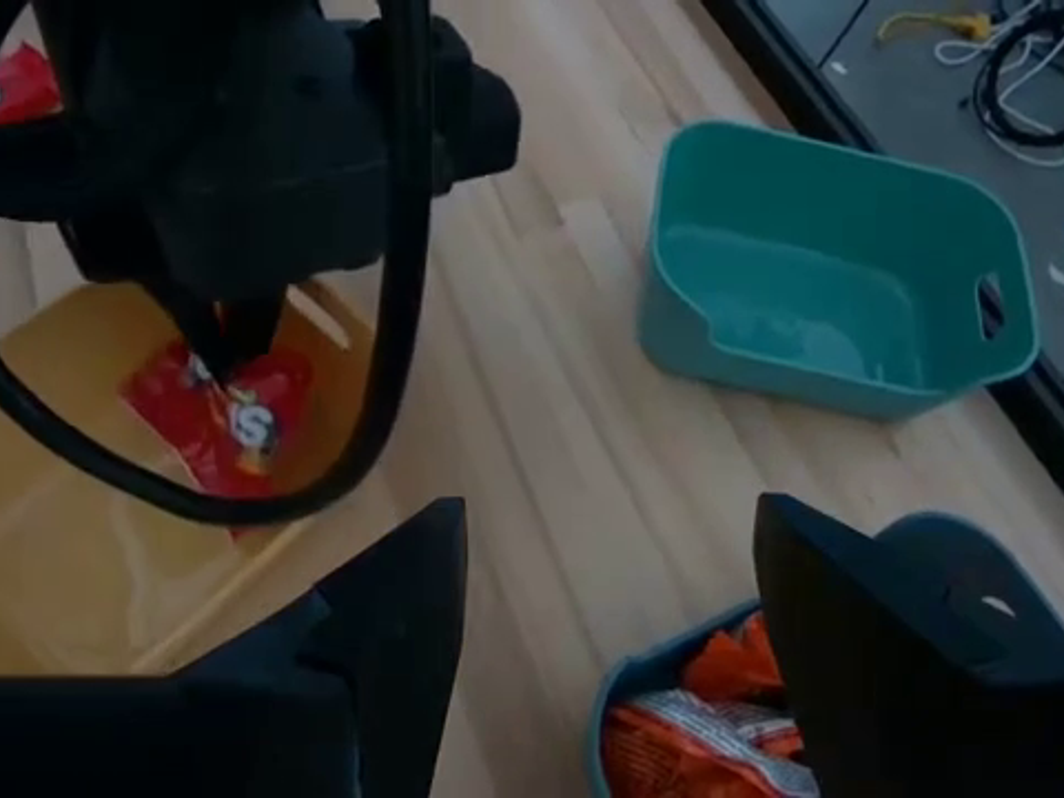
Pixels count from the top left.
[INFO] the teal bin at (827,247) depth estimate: 349 millimeters
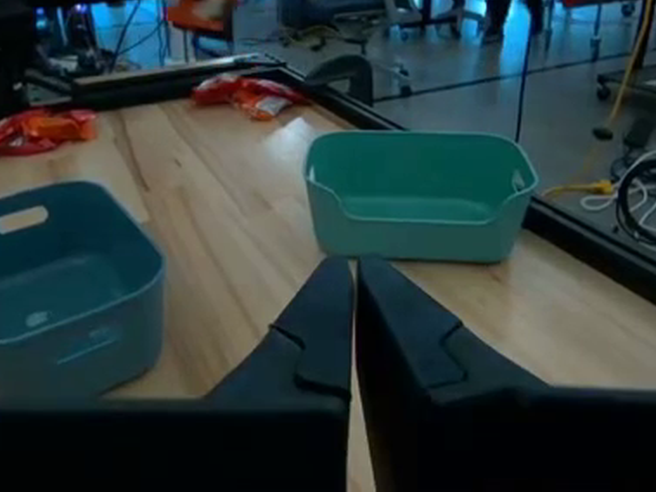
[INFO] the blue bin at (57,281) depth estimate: 380 millimeters
